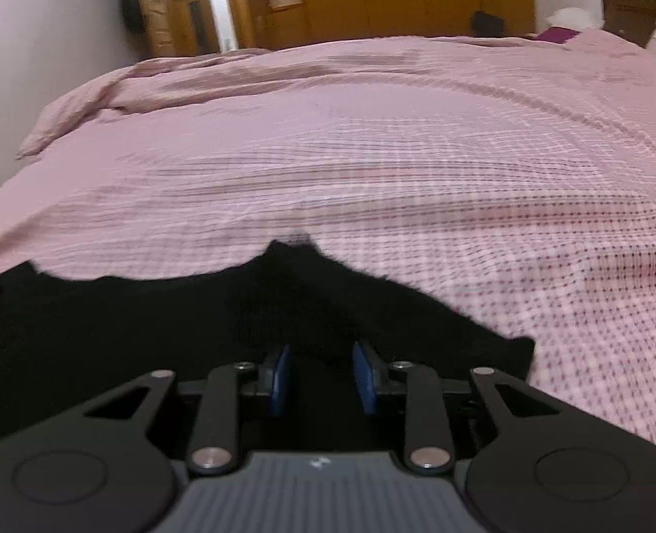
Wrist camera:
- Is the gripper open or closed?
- Open
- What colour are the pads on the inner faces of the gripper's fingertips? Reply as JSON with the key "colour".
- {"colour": "blue"}
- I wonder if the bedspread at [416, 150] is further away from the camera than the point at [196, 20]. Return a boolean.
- False
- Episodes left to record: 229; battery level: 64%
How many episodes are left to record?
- 229 episodes
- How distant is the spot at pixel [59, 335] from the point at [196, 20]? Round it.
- 136 inches
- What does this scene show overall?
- A gripper points at a rumpled piece of black fabric lying on a large patterned pink cloth that looks like a bedspread. Brown wooden surfaces and a pale wall are visible in the background.
